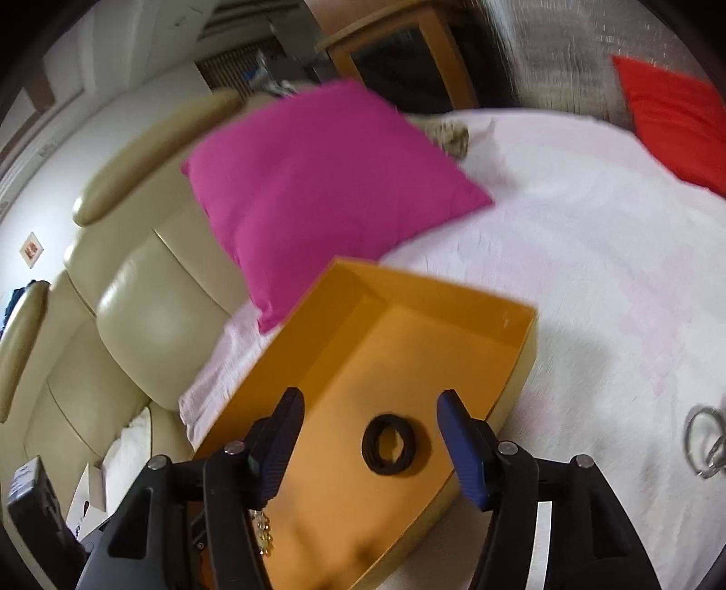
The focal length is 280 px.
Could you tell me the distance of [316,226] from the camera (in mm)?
314

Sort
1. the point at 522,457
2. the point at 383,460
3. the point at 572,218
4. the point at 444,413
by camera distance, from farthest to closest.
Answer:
the point at 572,218
the point at 383,460
the point at 444,413
the point at 522,457

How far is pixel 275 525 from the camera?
0.635 ft

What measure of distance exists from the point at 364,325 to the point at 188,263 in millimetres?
324

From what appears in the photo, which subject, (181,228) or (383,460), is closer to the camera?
(383,460)

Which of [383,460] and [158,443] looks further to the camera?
[158,443]

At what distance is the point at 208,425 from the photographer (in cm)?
33.6

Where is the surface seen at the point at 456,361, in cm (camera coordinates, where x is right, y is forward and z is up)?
(7.1, 21.2, -3.4)

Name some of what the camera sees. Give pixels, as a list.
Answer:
- black hair tie (390, 445)

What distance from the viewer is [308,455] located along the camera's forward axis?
0.738 ft

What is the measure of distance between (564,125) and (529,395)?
1.693 ft

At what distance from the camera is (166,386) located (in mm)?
383

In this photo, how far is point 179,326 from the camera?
379mm

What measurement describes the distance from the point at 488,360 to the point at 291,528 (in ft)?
0.724

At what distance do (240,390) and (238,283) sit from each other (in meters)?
0.230

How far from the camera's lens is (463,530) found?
0.446ft

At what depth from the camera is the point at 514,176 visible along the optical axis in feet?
1.284

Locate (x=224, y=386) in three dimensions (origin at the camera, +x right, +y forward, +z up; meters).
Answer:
(-0.205, 0.354, -0.096)
